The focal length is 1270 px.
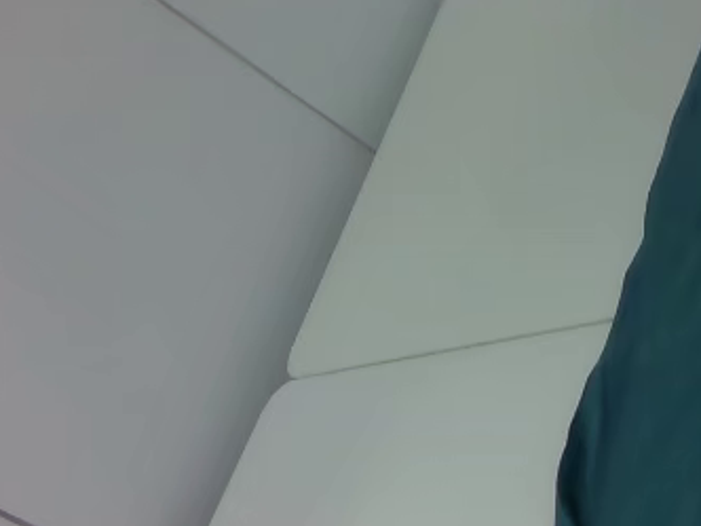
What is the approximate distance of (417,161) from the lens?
37.29 inches

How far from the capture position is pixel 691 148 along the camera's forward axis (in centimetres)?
64.3

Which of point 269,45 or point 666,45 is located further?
point 269,45

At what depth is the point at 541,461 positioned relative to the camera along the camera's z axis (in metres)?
0.619

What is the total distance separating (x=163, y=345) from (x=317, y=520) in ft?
0.767

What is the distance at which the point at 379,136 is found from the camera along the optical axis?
1.060 metres

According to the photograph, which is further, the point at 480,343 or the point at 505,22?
the point at 505,22

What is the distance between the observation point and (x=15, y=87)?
0.920 meters

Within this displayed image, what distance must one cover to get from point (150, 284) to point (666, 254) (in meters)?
0.454

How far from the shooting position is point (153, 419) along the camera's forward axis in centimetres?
94.8

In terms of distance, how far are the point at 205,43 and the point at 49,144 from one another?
14.9cm

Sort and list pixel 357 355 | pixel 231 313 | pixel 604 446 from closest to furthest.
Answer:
1. pixel 604 446
2. pixel 357 355
3. pixel 231 313

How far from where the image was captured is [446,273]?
0.810 m

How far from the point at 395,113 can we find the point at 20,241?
1.034 feet

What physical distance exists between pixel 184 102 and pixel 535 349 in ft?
1.352

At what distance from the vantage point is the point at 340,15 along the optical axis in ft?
3.440

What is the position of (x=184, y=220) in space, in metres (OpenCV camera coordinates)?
(-0.125, -0.032, 0.972)

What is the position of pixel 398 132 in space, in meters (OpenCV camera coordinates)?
(0.038, -0.104, 1.011)

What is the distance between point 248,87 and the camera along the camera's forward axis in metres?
1.005

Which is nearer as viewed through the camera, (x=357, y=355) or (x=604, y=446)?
(x=604, y=446)

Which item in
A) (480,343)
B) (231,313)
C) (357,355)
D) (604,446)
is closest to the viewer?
(604,446)

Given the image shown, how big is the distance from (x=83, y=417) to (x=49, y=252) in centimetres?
12.0

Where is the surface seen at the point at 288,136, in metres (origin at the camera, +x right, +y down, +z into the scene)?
(-0.050, -0.101, 1.020)
